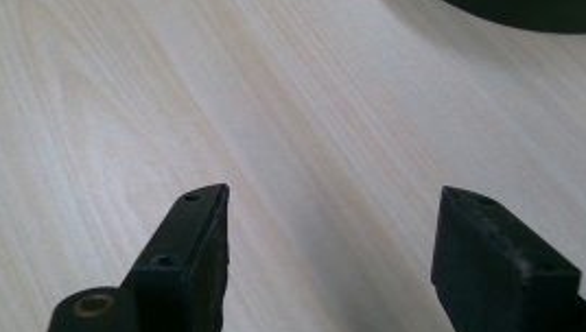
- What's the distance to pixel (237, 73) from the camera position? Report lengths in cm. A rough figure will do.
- About 18 centimeters
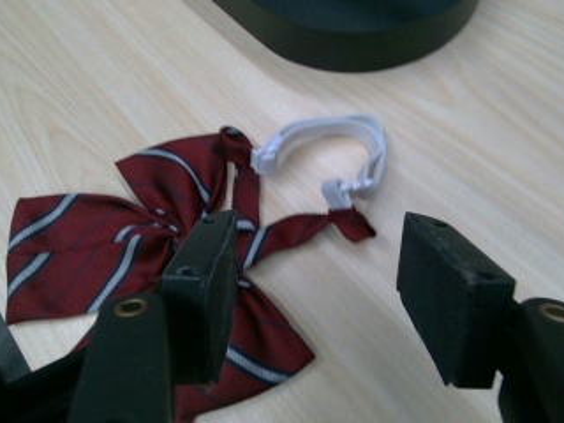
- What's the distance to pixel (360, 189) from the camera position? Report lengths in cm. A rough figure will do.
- About 16 centimeters
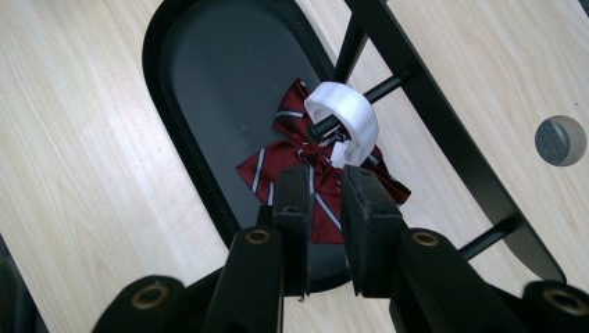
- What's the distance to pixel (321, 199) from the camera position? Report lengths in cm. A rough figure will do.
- About 28 centimeters
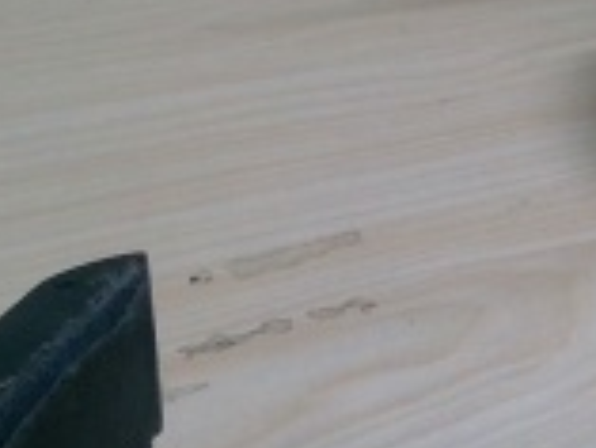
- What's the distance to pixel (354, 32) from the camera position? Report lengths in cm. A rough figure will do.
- About 34 centimeters
